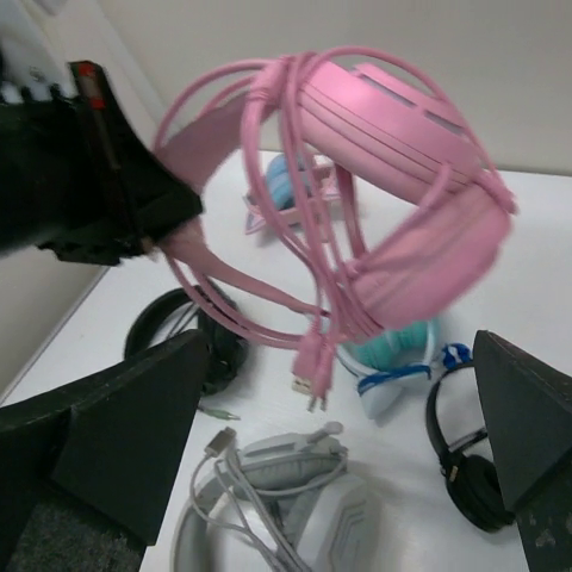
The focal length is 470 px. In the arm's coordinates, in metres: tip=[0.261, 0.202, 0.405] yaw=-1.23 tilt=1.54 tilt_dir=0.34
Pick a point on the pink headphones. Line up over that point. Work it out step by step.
Pink headphones: at (389, 134)
Spot straight below the gripper: (445, 549)
Offset right in the image ≈ 0.020 m, after correcting for the viewing angle (in raw pixels, the point is left of the landing spot)
Offset up in the image ≈ 0.117 m
Image right, in the arm's axes = (cos(yaw), sin(yaw)) = (cos(-1.23), sin(-1.23)) = (0.334, -0.942)
Image up, in the arm's axes = (-sin(yaw), cos(yaw)) = (0.942, 0.334)
Move = offset right × image right + offset up × image up = 0.020 × (0.334, -0.942) + 0.117 × (0.942, 0.334) = (0.117, 0.020) m
New position = tip + move = (0.261, 0.202) + (0.117, 0.020) = (0.378, 0.222) m
Length of the move = √(0.117² + 0.020²) = 0.119 m
Lined up already (within 0.02 m)? 0.119 ≥ 0.02, so no
